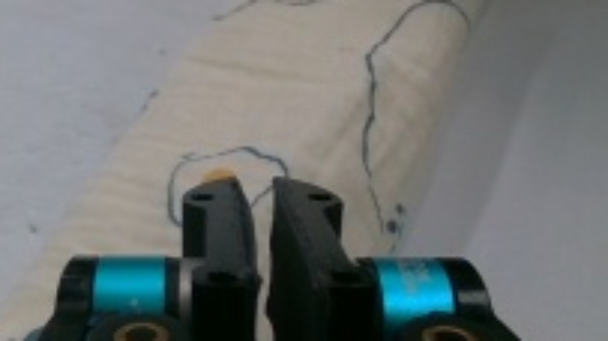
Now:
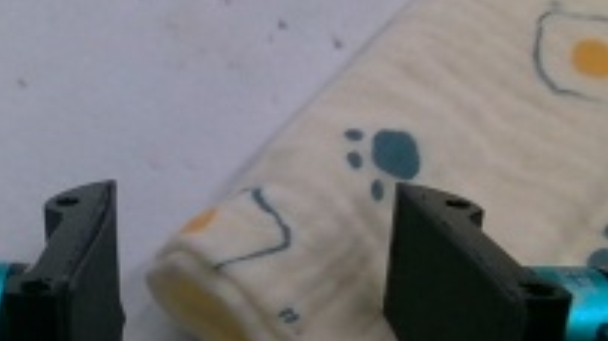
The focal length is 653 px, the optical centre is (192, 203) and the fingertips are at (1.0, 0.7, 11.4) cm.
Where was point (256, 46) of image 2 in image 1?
out of view
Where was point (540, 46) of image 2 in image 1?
[172, 197]
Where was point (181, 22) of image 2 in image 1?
out of view
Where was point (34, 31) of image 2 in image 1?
out of view
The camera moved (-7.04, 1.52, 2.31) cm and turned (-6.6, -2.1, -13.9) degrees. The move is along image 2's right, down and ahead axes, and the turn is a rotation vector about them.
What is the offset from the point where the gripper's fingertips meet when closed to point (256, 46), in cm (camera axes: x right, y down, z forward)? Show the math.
In image 1: out of view, so can't triangulate
Depth ~ 15.3 cm
Right of the camera = (x - centre x) * depth / focal length = (256 - 192) * 15.3 / 653 = 1.5 cm
Down from the camera = (y - centre y) * depth / focal length = (46 - 203) * 15.3 / 653 = -3.7 cm
From the fingertips = (right, down, depth) - fingertips = (1.5, -3.7, 15.3) - (1.0, 0.7, 11.4) = (0.5, -4.4, 3.9) cm
Between the fingers? no
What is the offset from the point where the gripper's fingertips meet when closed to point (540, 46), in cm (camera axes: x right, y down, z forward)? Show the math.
In image 1: (172, 197)
Lens distortion: small
Without the rotation = (172, 197) rotated by (6.6, 2.1, 13.9) degrees = (207, 120)
Parallax in x = 207 - 540 = -333 px
Pixels from centre = 207 - 192 = 15 px
Depth = (focal length * move right - pixels from centre * move ahead) / parallax = (653 * (-7.04) - 15 * 2.31) / (-333) = (-4597.12 - 34.65) / (-333) = -4631.77 / (-333) = 13.9 cm
Right of the camera = (x - centre x) * depth / focal length = (540 - 192) * 13.9 / 653 = 7.4 cm
Down from the camera = (y - centre y) * depth / focal length = (46 - 203) * 13.9 / 653 = -3.3 cm
From the fingertips = (right, down, depth) - fingertips = (7.4, -3.3, 13.9) - (1.0, 0.7, 11.4) = (6.4, -4.0, 2.5) cm
Between the fingers? no
